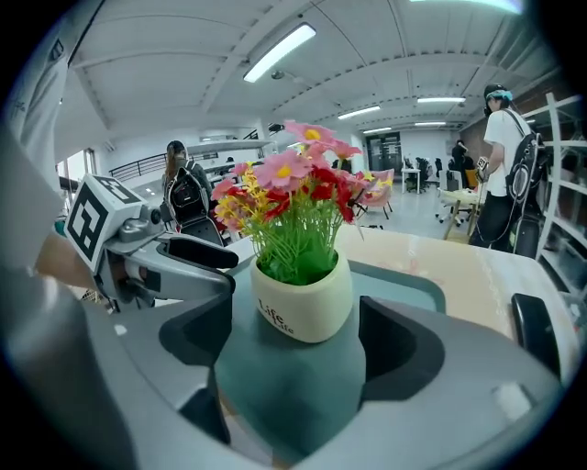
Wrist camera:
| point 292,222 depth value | 11.3 centimetres |
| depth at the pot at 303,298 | 11.8 centimetres |
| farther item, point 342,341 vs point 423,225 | Point 423,225 |
